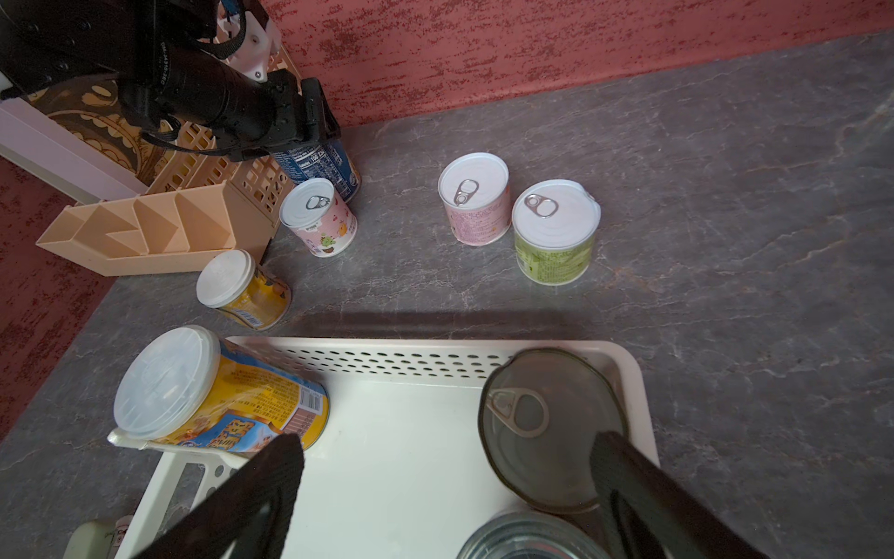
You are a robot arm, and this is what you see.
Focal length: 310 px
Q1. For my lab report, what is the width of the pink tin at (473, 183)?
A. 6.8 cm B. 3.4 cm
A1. A

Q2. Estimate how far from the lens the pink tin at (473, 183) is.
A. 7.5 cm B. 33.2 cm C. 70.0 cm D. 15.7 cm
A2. B

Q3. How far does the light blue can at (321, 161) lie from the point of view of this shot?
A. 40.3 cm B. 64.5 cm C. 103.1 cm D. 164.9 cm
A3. A

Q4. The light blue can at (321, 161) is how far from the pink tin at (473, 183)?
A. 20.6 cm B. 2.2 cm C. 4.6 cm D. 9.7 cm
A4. A

